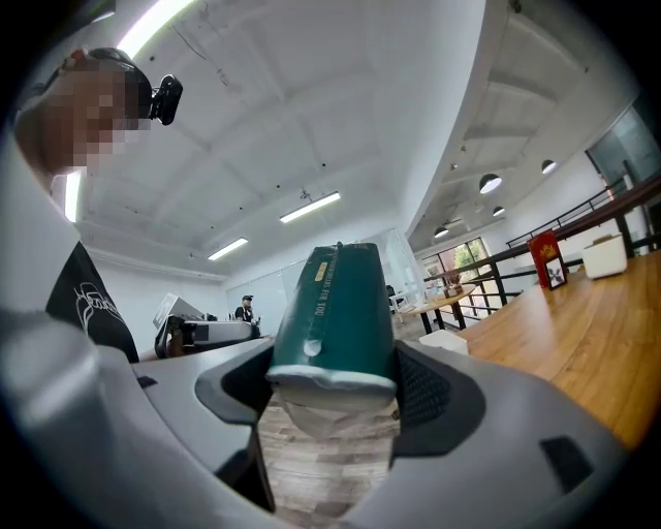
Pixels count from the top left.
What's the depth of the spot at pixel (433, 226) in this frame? 17.1 feet
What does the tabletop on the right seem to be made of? Wood
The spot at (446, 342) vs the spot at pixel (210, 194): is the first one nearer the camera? yes
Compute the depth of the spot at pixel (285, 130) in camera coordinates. 6.7 feet
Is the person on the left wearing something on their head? Yes, the person on the left is wearing a device on their head.
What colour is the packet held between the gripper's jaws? The packet is dark green.
